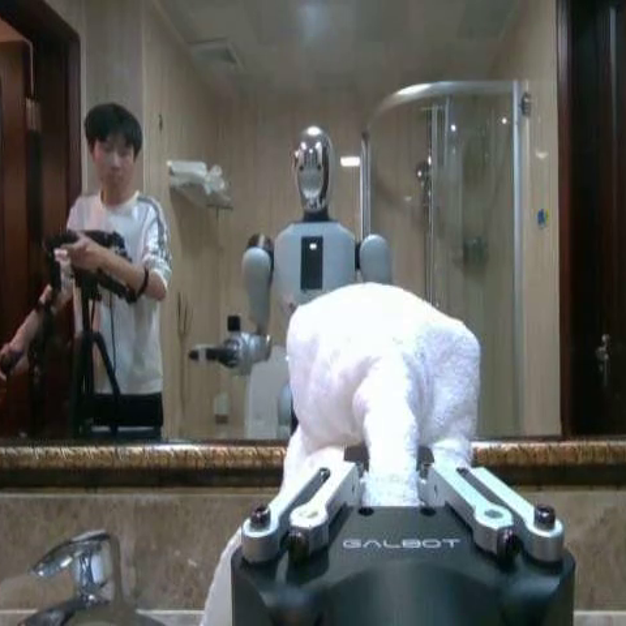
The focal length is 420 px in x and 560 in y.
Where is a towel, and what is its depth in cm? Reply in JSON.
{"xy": [381, 377], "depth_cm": 20.4}
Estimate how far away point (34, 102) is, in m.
1.971
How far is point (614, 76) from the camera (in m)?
1.560
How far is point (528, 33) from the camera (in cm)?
216.1
